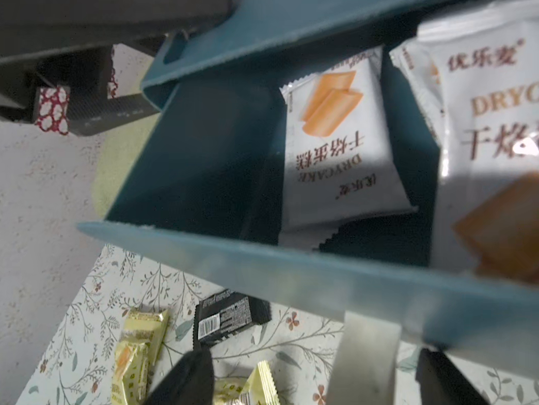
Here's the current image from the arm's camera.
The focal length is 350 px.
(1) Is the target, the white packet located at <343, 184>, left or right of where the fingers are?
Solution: Right.
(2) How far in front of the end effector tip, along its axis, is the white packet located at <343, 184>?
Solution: 5.1 centimeters.
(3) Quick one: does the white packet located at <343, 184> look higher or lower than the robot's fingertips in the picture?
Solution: Higher.
